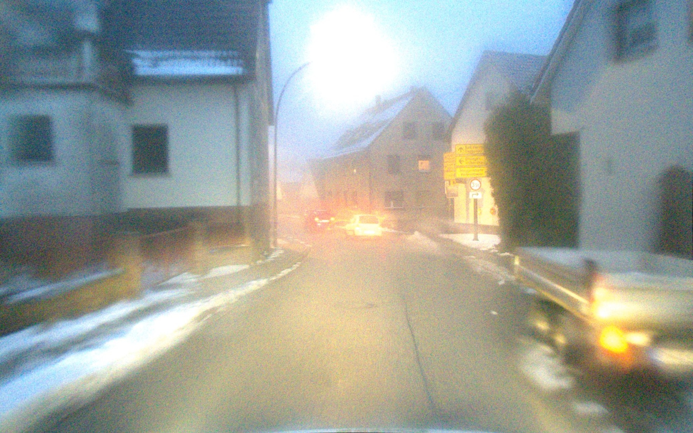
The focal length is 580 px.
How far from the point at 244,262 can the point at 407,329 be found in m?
7.94

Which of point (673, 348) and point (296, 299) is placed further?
point (296, 299)

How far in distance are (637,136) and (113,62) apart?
12.1 meters

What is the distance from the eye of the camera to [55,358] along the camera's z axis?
5707mm

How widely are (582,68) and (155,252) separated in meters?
10.5

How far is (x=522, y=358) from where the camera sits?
246 inches

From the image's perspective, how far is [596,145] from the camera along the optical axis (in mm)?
13656

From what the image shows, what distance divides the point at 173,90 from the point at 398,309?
9.07 meters

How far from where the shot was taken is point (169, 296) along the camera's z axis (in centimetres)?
1003

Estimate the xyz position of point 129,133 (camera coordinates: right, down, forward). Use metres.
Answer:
(-5.78, -1.97, 15.11)

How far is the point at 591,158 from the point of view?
545 inches

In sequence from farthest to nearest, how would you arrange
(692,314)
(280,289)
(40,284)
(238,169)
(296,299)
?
(238,169) > (280,289) > (296,299) > (40,284) > (692,314)

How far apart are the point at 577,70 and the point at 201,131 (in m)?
9.56

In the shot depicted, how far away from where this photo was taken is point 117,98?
1404 centimetres

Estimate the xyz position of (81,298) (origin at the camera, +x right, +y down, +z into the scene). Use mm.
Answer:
(-3574, 1074, 7692)

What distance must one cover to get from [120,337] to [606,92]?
11.5 metres

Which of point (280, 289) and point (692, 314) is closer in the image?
point (692, 314)

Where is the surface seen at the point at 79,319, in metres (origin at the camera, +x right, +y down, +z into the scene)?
(-3.48, 1.30, 7.43)

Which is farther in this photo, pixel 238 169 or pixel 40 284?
pixel 238 169

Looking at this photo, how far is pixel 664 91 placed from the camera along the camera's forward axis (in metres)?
11.8

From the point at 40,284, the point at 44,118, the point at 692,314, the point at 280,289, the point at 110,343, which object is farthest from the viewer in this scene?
the point at 44,118

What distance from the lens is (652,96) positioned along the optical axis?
39.8 feet

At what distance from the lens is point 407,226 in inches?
2002
